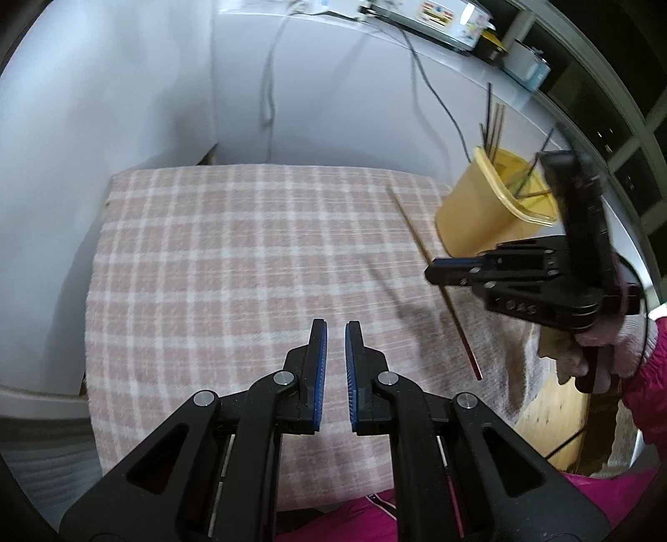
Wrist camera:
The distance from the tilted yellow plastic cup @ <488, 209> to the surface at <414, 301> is 14 centimetres.
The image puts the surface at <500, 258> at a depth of 15 centimetres.
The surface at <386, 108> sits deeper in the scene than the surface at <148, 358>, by 17 centimetres.
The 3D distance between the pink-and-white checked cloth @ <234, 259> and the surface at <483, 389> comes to 35 centimetres.
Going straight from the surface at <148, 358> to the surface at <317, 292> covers 20 centimetres.
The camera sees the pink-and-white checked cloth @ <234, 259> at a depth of 26 centimetres.
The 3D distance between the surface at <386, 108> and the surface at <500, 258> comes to 33 centimetres.
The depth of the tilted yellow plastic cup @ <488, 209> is 25 centimetres.
